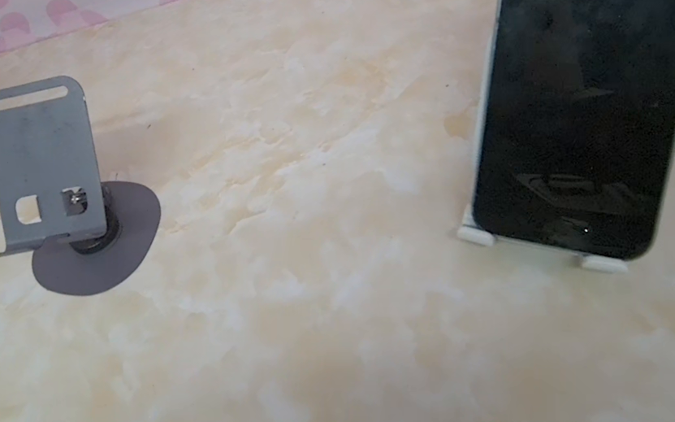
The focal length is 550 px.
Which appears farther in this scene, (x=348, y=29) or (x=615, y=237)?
(x=348, y=29)

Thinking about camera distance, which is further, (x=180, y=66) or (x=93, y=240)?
(x=180, y=66)

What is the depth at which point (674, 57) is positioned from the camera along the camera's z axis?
0.244 meters

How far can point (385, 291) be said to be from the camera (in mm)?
285

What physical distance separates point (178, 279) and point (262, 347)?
0.211 feet

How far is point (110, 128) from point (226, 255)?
0.517ft

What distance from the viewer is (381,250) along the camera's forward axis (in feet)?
0.982

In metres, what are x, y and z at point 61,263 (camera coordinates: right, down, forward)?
(-0.170, 0.031, 0.311)

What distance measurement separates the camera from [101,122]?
393 mm

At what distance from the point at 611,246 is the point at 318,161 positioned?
0.153 metres

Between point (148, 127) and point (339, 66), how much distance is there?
14.7 cm

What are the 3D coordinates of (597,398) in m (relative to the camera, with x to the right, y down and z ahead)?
(0.097, 0.067, 0.250)

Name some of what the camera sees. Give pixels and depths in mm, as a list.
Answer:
- white stand (475, 232): 286 mm

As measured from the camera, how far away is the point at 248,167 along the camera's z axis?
345 mm

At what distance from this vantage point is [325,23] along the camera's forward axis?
43.5 centimetres

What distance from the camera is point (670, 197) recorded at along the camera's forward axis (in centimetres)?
30.4

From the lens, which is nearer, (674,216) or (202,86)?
(674,216)

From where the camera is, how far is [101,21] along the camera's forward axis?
489mm
